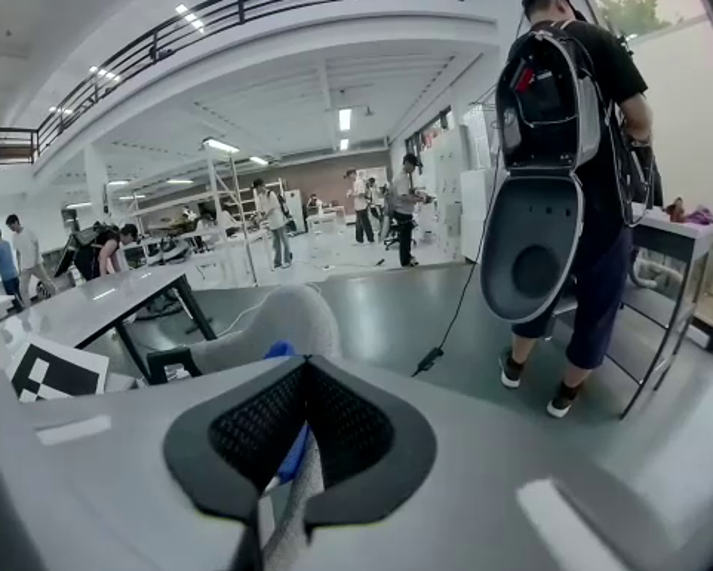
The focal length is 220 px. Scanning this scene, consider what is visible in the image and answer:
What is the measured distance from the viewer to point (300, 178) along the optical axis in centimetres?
508.6

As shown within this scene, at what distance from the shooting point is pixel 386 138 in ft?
15.850

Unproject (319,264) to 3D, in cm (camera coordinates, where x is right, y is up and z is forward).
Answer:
(-61.0, 34.1, 368.9)

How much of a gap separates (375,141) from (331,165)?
124.7cm

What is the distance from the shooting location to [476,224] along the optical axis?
2.338 meters

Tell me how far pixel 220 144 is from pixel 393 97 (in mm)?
3372

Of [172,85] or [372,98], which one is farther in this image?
[372,98]

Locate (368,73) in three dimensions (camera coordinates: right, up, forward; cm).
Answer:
(30.5, 294.8, 239.6)

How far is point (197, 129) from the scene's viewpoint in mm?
2810

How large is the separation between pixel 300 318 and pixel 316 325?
0.050 meters

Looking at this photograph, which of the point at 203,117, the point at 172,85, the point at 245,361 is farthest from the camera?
the point at 203,117

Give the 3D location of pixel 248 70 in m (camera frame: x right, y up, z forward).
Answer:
(-0.990, 2.133, 1.459)

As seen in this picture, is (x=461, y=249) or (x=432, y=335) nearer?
(x=432, y=335)

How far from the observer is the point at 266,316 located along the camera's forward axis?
0.338m

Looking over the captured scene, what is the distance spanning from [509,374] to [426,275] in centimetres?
157.3

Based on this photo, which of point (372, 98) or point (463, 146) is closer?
point (463, 146)

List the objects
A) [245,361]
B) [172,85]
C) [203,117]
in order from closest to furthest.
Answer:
[245,361]
[172,85]
[203,117]

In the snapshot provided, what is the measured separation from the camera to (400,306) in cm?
195.2

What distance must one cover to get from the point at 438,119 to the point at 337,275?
3.817m

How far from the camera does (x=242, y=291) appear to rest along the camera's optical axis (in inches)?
92.95

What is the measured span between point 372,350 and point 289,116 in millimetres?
4274

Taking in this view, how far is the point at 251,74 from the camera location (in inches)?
60.98

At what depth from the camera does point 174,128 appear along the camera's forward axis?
7.972ft
